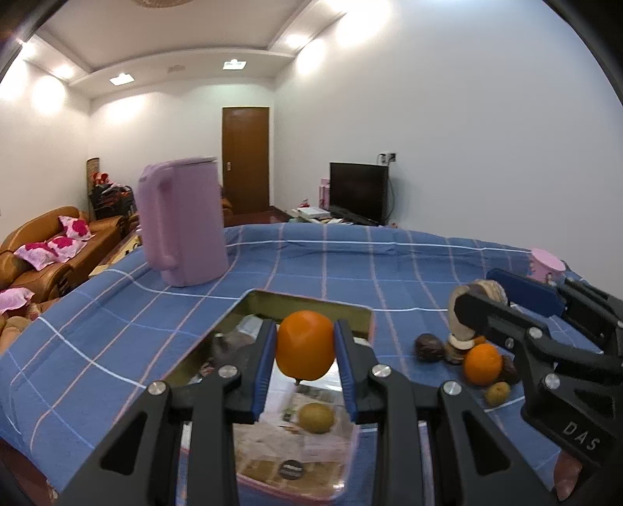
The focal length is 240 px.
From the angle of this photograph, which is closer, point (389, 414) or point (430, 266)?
point (389, 414)

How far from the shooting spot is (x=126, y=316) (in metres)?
0.273

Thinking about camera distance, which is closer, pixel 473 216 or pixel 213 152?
pixel 473 216

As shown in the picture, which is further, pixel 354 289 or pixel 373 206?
pixel 373 206

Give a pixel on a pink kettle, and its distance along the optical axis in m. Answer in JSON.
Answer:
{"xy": [181, 222], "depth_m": 0.334}

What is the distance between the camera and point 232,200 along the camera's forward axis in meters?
4.057

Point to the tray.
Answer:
[311,307]

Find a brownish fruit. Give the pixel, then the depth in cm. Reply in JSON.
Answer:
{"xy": [316, 417], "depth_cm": 15.0}

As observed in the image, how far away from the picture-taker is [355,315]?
0.830 feet

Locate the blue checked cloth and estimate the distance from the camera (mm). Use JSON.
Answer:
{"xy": [117, 334], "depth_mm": 235}

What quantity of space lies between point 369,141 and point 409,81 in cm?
65.8

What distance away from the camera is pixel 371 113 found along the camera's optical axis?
5.360 ft

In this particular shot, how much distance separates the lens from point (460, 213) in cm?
114.7

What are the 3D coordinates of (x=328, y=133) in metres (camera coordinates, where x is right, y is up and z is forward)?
(0.253, 1.447, 2.306)

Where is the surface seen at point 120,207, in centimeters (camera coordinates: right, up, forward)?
(-281.8, 89.5, 275.4)

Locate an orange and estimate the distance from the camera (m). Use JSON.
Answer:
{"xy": [305, 344], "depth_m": 0.113}

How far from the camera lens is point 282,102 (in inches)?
130.27

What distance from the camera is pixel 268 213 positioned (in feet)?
13.902

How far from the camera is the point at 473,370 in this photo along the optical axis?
178 millimetres

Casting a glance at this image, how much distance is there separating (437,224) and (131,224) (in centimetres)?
347.2

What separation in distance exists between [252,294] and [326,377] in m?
0.130

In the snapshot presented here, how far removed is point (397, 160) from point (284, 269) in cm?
152.9
